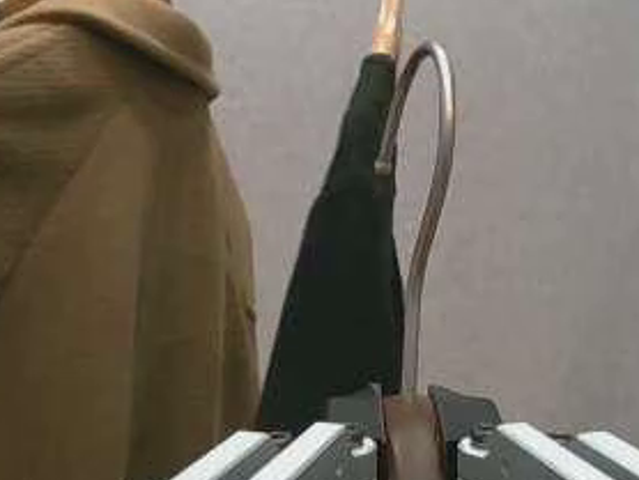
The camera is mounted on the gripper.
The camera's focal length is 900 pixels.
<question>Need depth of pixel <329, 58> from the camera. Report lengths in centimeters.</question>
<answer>216.3cm</answer>
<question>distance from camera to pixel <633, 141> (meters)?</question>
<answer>2.210m</answer>
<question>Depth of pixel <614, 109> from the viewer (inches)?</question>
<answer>87.0in</answer>
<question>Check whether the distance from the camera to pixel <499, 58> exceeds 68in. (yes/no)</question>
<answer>yes</answer>
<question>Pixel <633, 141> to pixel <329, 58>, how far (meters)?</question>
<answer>0.782m</answer>
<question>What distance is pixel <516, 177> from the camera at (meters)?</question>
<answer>2.187m</answer>
